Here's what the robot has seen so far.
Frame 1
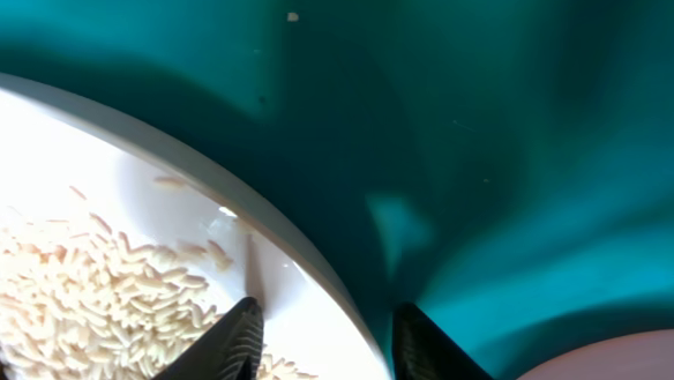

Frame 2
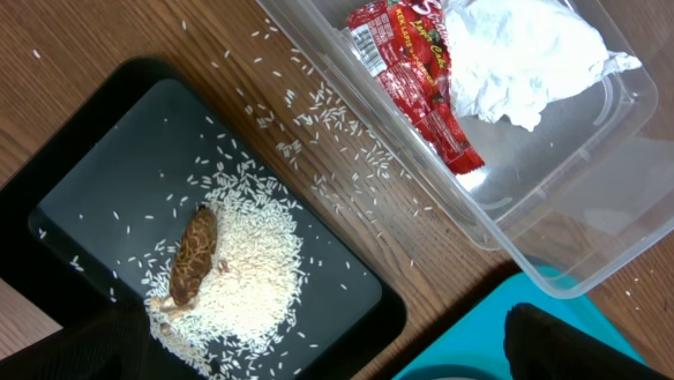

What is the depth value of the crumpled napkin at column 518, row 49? 23.7 cm
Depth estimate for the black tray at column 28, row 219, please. 27.9 cm
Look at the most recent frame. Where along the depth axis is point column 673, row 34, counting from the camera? 30.8 cm
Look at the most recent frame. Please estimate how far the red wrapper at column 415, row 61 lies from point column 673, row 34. 23.4 cm
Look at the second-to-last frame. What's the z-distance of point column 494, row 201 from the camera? 8.4 cm
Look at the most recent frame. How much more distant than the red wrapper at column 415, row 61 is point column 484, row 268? 7.7 cm
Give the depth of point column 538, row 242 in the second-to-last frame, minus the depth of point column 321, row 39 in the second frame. -18.4 cm
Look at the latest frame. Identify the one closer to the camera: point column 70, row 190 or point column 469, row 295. point column 70, row 190
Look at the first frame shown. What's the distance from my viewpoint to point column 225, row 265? 8.6 cm
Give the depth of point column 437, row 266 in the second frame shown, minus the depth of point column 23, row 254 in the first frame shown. 23.7 cm
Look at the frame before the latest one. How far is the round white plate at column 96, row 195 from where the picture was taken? 7.9 cm
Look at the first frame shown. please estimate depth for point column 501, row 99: 7.2 cm
